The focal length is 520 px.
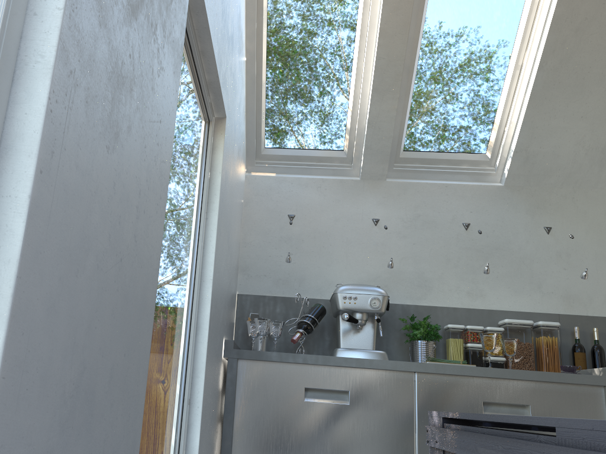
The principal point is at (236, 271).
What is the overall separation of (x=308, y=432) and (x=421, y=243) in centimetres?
157

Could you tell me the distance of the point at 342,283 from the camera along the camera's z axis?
11.5 feet

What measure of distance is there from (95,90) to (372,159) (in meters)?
2.99

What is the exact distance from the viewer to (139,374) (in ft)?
4.01

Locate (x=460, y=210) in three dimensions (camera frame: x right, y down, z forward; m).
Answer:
(1.52, -0.42, 3.56)

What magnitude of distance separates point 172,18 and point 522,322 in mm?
2833

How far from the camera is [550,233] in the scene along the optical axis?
3.47 metres

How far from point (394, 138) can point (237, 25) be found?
4.49 feet

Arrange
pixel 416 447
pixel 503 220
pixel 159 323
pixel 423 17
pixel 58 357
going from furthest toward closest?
pixel 503 220, pixel 423 17, pixel 416 447, pixel 159 323, pixel 58 357

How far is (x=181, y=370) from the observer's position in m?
2.11

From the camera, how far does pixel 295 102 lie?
360 centimetres

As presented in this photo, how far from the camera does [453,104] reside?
349 centimetres

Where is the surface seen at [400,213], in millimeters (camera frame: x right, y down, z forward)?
(1125, -398, 3584)

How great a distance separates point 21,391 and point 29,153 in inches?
12.2

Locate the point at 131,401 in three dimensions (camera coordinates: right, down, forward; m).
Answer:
(-0.24, 0.29, 1.16)

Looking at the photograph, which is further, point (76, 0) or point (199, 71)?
point (199, 71)

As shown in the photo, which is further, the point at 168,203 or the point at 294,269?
the point at 294,269

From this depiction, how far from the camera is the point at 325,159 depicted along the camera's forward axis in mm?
3757

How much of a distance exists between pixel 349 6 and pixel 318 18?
7.8 inches

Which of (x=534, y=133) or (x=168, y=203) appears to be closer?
(x=168, y=203)

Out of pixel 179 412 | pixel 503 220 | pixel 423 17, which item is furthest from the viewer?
pixel 503 220

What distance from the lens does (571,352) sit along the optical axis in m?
3.21

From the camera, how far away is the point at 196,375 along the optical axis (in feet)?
7.39
